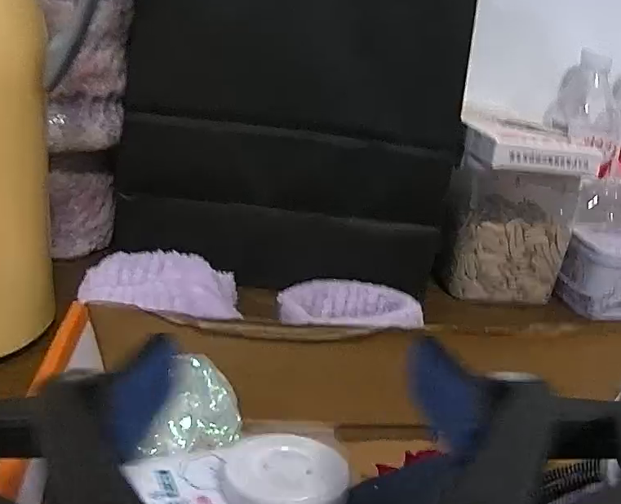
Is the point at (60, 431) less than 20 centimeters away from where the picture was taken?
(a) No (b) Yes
(b)
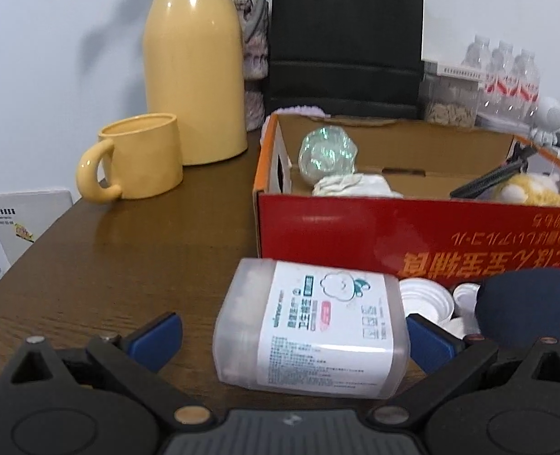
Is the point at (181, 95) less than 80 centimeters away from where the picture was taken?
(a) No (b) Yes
(b)
